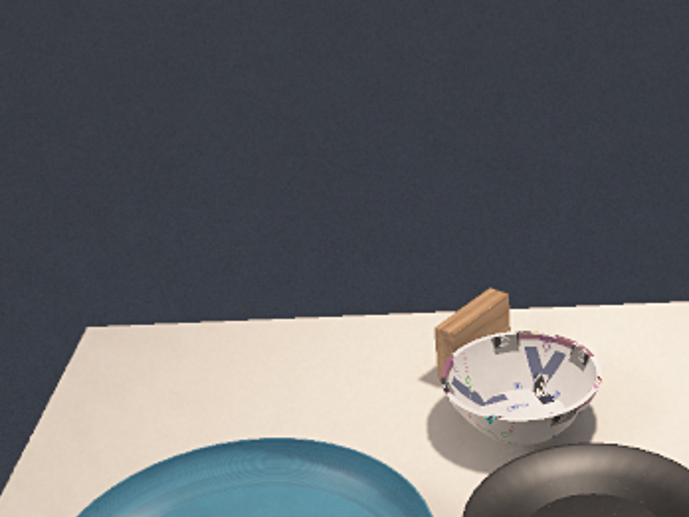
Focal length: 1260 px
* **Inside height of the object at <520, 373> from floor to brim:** 4 centimeters
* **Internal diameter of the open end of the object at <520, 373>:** 11 centimeters
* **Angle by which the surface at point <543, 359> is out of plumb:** 32 deg
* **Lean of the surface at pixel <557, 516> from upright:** 90 deg
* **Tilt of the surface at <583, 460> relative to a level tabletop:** 24 deg
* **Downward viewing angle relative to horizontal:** 28 deg
